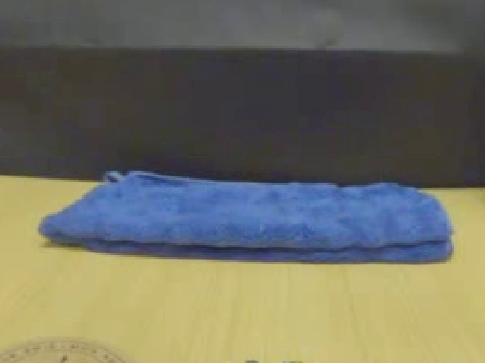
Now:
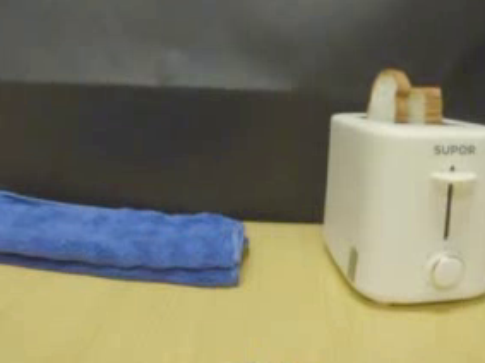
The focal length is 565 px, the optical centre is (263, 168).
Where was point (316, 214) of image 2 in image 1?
[482, 178]
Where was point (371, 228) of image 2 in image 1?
out of view
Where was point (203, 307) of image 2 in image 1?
[433, 284]
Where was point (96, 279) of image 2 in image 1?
[312, 262]
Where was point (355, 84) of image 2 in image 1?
out of view
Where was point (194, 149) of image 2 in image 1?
[350, 116]
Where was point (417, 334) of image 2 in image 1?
out of view
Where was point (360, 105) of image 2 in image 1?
out of view
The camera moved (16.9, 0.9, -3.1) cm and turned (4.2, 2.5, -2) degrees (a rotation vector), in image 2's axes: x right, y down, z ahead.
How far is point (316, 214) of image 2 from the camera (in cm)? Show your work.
Same point in image 1: (482, 178)
Lens distortion: too large to triangulate
Depth ≈ 72.7 cm
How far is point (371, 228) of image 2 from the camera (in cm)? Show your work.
Same point in image 1: out of view, so can't triangulate
Depth ≈ 45.1 cm
